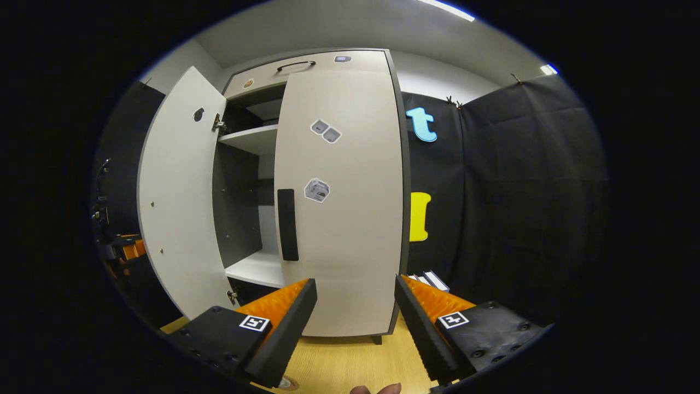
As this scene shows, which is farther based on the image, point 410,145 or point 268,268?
point 410,145

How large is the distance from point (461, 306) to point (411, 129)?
43.34 inches

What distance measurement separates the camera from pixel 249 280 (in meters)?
0.377

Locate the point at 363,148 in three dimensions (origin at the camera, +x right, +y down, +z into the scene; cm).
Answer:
(2.5, -11.9, 32.8)

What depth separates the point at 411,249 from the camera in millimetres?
1006

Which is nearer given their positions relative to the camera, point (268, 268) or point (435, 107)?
point (268, 268)

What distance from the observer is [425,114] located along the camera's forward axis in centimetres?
95.8

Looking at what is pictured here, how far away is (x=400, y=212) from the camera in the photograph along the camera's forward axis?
1.103 feet

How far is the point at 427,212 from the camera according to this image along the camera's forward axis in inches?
38.94

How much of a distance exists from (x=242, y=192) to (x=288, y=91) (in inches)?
15.69

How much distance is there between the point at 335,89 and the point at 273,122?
16.22 inches

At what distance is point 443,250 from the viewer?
1008 mm

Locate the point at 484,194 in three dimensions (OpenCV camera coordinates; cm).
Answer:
(79.4, -4.5, 82.6)

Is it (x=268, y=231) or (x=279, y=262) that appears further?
(x=268, y=231)

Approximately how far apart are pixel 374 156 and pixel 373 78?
0.775 feet

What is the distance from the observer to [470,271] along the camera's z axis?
863 millimetres

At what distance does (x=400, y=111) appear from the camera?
32.6 cm

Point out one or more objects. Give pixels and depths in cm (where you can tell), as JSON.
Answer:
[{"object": "light wooden table", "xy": [350, 361]}, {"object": "black handle", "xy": [287, 224], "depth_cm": 32.5}, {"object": "white cabinet", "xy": [339, 164], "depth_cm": 32.9}]
